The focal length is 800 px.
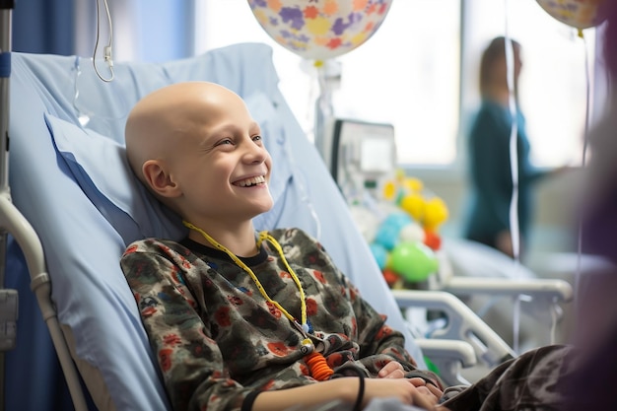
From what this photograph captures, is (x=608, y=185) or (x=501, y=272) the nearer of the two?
(x=608, y=185)

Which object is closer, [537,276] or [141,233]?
[141,233]

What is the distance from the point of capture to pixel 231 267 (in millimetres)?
1414

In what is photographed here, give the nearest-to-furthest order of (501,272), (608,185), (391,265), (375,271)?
(608,185) → (375,271) → (391,265) → (501,272)

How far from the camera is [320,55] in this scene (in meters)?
2.03

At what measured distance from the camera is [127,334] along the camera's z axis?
4.02 feet

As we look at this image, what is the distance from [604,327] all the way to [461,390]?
478mm

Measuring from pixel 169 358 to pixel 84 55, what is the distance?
1792 millimetres

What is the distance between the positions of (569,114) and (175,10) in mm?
2557

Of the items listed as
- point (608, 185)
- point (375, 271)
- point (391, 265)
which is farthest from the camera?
point (391, 265)

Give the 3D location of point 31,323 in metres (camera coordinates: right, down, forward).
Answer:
(-0.49, 0.21, 1.42)

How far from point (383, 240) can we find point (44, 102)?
3.72 ft

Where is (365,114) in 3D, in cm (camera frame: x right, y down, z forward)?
(33, -53, 473)

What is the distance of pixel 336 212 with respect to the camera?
184 centimetres

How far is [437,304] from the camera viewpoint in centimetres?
199

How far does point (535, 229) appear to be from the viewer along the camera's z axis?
15.0 ft

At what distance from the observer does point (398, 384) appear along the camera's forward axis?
117cm

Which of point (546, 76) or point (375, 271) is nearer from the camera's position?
point (375, 271)

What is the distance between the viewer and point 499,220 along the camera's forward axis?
14.0 ft

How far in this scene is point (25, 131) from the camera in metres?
1.39

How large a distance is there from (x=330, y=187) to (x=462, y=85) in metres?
3.25

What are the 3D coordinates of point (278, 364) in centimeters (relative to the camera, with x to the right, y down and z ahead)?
(-5, 26, 132)

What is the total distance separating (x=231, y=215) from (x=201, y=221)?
0.07 metres
